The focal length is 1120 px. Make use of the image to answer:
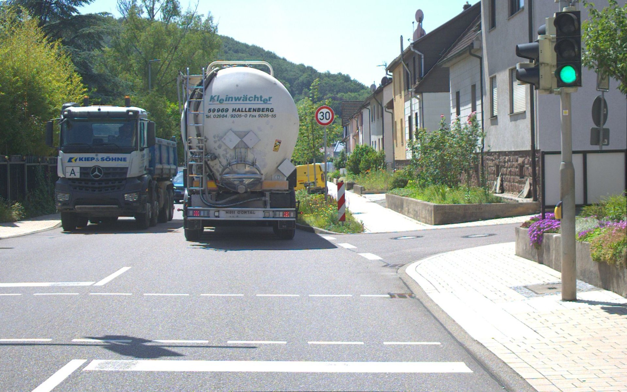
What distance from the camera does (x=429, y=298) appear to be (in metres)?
14.0

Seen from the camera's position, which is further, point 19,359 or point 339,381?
point 19,359

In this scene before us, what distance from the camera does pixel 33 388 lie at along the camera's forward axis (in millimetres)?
7980

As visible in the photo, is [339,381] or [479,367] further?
[479,367]

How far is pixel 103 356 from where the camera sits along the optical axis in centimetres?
939

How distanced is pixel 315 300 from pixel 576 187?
232 inches

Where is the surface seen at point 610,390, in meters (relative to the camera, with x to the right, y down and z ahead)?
(2.04, 1.34, 7.62)

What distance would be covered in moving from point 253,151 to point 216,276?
665cm

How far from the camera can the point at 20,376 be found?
849 centimetres

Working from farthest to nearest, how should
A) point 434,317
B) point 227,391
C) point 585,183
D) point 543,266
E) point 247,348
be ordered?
1. point 585,183
2. point 543,266
3. point 434,317
4. point 247,348
5. point 227,391

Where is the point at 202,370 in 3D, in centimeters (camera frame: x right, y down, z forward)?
(-85, 139, 880)

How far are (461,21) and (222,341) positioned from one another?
46245 mm

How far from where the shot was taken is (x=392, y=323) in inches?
459

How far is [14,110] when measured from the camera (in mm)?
35905

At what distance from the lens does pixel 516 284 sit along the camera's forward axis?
14.4 meters

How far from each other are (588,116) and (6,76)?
18770 mm

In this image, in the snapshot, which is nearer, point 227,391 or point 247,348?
point 227,391

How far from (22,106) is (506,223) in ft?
58.8

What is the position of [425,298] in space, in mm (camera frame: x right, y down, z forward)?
(1436, 1323, 14076)

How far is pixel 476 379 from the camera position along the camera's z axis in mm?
8460

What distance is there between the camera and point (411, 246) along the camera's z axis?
72.9 feet

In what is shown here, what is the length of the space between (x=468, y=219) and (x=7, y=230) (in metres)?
12.0

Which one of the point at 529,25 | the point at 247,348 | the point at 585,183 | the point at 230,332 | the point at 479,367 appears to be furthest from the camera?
the point at 529,25
